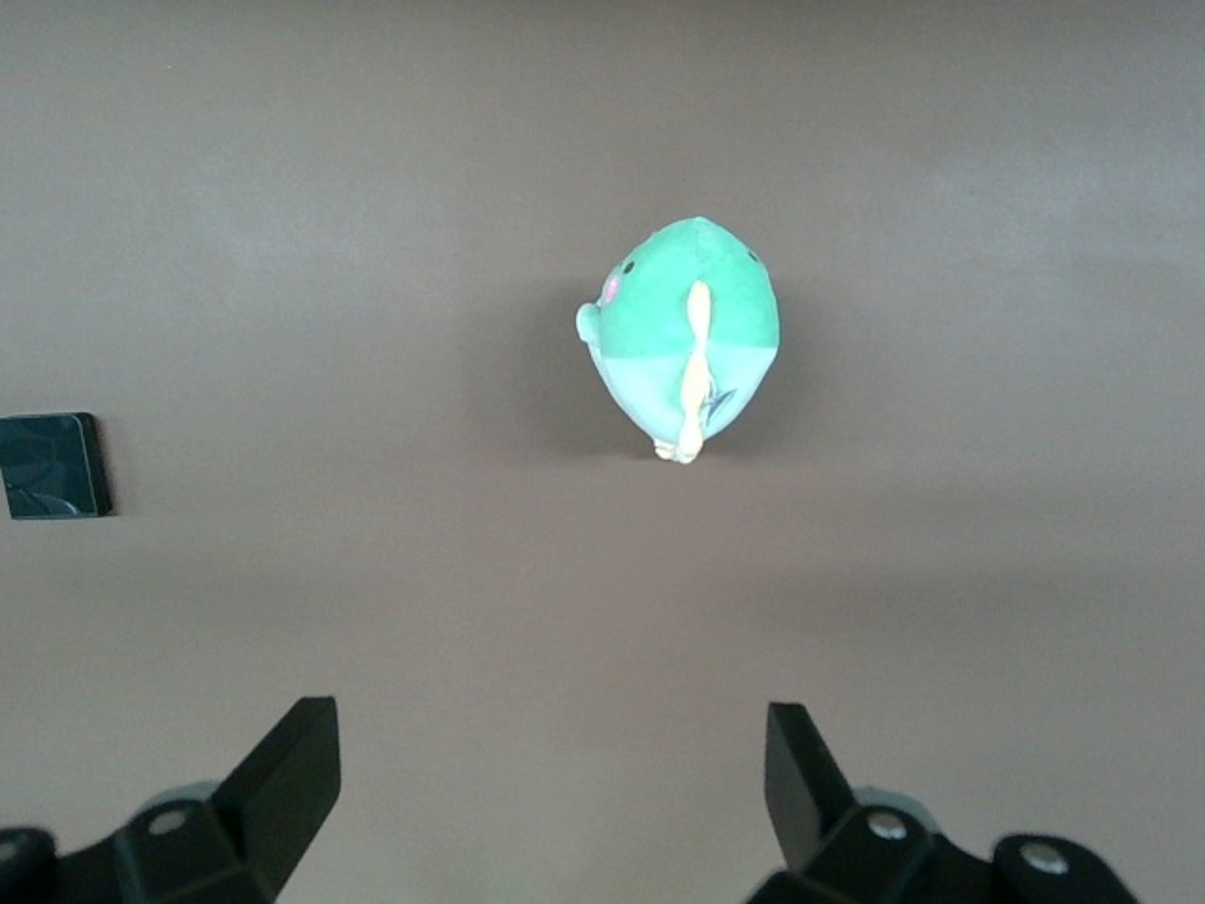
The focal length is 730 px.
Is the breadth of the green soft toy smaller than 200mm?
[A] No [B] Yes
B

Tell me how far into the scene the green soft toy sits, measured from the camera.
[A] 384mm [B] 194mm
A

